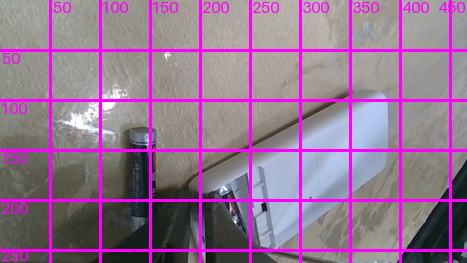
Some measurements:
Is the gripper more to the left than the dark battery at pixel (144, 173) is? No
